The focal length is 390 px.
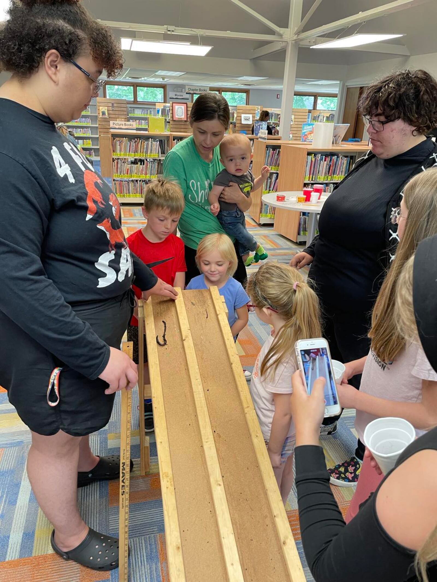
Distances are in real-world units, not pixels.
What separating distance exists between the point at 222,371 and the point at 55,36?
116 cm

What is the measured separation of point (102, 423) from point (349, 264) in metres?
1.28

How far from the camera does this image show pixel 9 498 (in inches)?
73.9

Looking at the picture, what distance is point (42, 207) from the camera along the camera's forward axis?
1019 millimetres

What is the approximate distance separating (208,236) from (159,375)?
1.00m

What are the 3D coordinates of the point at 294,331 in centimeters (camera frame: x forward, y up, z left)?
(146, -15, -28)

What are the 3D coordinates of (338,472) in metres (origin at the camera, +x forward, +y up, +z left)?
(2.04, -0.94, -0.62)

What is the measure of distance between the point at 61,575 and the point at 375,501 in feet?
4.88

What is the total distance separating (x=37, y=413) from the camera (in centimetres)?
120

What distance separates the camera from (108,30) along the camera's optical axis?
117 centimetres

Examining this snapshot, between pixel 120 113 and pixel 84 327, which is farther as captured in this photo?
pixel 120 113

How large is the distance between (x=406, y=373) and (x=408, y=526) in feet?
2.33

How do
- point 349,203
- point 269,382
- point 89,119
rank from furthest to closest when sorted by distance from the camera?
point 89,119
point 349,203
point 269,382

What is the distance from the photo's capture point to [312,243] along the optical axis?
228 centimetres

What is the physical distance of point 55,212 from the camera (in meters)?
1.08

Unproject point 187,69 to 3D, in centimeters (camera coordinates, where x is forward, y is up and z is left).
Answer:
(1181, 665, 93)

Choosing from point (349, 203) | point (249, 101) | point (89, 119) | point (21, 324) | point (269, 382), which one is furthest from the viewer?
point (249, 101)

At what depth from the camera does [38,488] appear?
1.37 metres

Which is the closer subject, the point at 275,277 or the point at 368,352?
the point at 275,277

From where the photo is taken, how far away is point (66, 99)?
3.54 ft

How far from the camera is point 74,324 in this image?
108 cm

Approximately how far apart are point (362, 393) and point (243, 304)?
1.16 metres

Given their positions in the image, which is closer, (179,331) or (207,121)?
(179,331)
